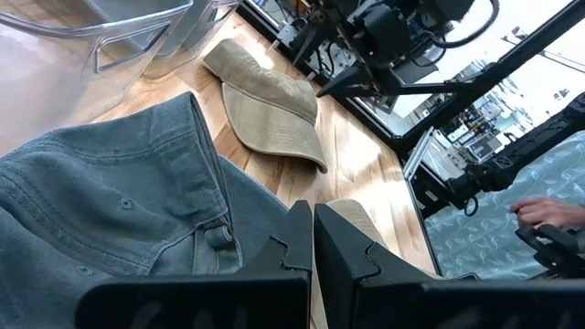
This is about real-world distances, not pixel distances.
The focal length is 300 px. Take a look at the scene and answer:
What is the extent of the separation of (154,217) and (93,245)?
3.6 cm

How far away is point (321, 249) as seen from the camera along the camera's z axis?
8.7 centimetres

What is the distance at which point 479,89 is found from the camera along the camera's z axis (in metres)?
0.681

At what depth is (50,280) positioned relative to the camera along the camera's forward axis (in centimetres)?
12.9

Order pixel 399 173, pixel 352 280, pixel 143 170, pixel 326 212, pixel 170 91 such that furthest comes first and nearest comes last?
pixel 399 173
pixel 170 91
pixel 143 170
pixel 326 212
pixel 352 280

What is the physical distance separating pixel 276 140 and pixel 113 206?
23.6cm

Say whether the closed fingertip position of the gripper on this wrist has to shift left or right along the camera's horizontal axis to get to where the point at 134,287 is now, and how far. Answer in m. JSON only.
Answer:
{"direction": "left", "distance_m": 0.029}

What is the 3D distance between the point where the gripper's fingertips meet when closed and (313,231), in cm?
2.1

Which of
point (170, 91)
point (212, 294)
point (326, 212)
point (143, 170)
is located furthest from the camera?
point (170, 91)

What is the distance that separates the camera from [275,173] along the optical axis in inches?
13.49

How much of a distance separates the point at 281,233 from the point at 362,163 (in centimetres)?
50.2

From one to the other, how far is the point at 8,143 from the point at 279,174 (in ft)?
0.759

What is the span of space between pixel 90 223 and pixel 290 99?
1.040 ft

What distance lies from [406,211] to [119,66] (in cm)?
50.8

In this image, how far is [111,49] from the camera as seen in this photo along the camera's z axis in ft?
0.593

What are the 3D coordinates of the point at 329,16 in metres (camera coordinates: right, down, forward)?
(0.046, -0.199, 0.389)

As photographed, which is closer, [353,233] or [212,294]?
[212,294]

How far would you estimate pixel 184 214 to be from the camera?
0.640ft

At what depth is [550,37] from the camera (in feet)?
2.002

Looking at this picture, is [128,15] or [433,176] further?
[433,176]

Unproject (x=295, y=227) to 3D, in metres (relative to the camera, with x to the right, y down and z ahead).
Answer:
(0.000, 0.017, 0.083)

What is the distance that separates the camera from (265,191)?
0.241 m

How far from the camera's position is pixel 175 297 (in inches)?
1.35

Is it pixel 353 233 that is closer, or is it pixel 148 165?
pixel 353 233

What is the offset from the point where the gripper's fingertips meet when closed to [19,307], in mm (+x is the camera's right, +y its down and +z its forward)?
(-122, 38, 10)

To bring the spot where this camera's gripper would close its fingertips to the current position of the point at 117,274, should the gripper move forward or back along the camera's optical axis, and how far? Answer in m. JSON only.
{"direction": "forward", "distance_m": 0.046}

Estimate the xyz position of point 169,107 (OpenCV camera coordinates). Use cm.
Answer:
(-8.6, -4.1, 20.3)
